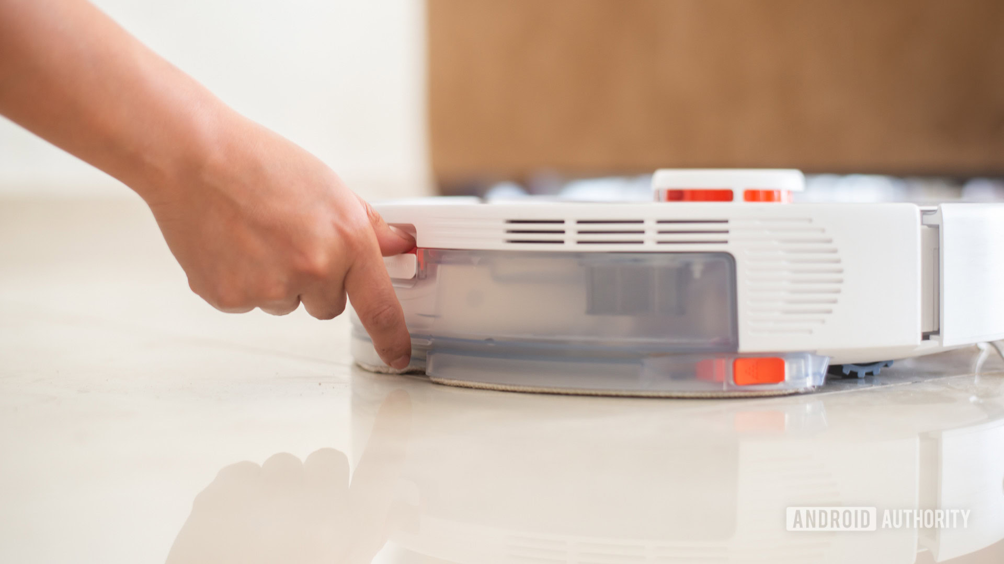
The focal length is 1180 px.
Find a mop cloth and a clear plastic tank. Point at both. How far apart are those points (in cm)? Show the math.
Mop cloth: at (580, 392), depth ≈ 52.2 cm
Clear plastic tank: at (581, 321), depth ≈ 51.1 cm
Gap in the image plane ≈ 3.2 cm
Depth gap = 52.2 - 51.1 = 1.1 cm
Total distance = sqrt(gap in the image plane^2 + depth gap^2) = sqrt(3.2^2 + 1.1^2) = 3.4 cm
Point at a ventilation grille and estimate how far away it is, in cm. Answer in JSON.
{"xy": [615, 231], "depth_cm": 49.3}
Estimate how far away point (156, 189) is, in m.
0.440
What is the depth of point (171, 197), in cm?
44.5
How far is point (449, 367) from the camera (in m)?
0.540
